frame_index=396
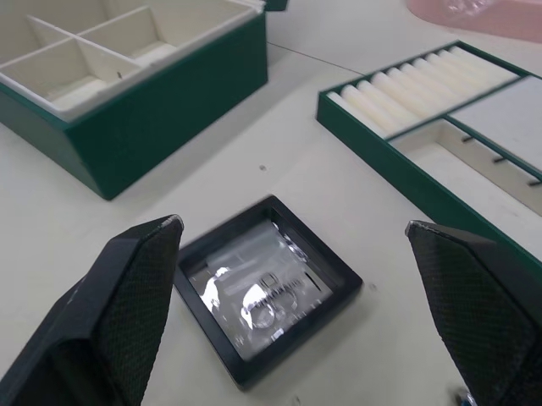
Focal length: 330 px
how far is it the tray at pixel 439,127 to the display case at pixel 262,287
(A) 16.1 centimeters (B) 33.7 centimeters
A

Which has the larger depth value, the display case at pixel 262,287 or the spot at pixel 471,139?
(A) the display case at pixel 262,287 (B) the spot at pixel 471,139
B

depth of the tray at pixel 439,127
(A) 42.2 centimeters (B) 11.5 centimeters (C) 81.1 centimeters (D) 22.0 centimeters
D

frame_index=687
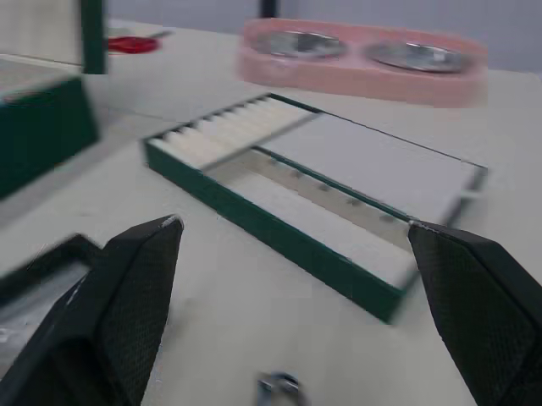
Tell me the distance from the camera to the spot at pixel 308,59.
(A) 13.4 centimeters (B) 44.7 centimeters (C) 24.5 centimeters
B

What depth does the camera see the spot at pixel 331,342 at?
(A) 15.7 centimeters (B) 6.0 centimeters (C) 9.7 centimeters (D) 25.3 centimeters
A

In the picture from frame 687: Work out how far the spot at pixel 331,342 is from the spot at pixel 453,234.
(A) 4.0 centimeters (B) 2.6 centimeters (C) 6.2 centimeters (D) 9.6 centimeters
D

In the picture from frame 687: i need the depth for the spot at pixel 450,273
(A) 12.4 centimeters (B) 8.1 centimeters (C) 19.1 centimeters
B

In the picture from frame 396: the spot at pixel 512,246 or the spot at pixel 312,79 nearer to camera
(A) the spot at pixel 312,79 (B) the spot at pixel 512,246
B

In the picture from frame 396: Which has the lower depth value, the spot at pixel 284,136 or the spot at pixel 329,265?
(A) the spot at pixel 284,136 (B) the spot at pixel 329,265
B

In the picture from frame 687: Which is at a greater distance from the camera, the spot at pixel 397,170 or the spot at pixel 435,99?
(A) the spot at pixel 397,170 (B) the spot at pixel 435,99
B

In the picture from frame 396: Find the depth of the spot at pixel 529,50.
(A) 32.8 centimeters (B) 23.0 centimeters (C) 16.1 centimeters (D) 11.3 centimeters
A

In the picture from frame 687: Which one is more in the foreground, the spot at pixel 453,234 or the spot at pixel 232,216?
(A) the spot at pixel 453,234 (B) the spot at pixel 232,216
A

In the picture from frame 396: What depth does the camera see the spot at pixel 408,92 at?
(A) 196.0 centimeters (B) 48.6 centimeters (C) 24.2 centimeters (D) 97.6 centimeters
C

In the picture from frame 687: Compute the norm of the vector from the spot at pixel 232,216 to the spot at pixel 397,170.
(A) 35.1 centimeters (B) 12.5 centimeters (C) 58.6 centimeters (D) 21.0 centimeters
B

